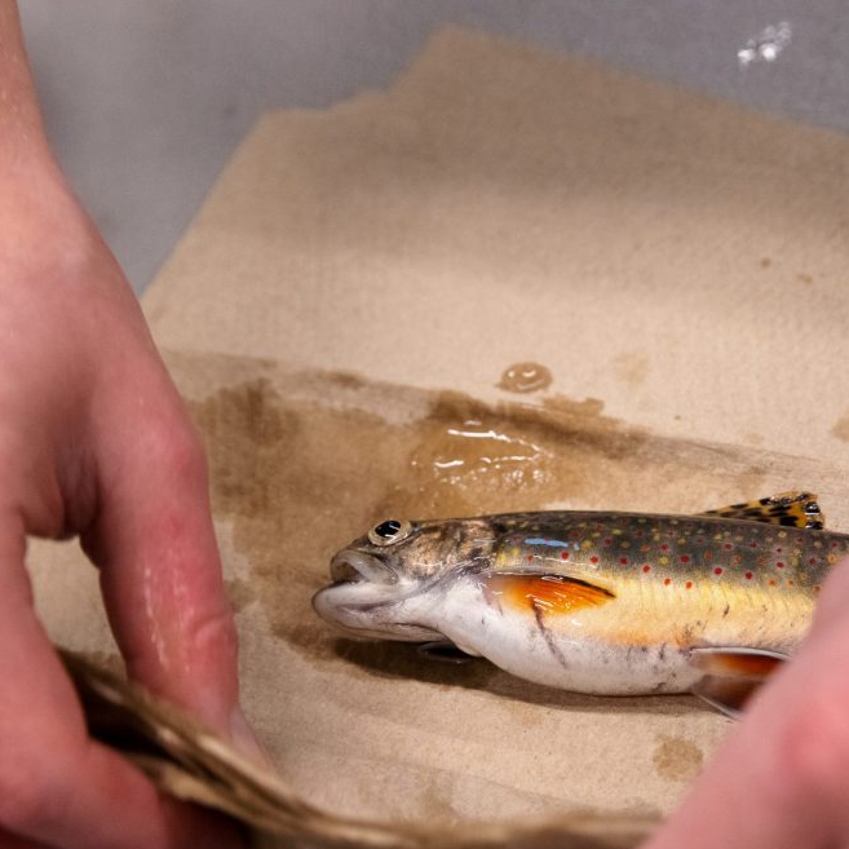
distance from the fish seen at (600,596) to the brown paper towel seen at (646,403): 0.056 m.
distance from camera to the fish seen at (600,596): 0.356 m.
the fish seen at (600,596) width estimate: 0.032 m.
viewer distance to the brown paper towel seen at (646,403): 0.398 m.
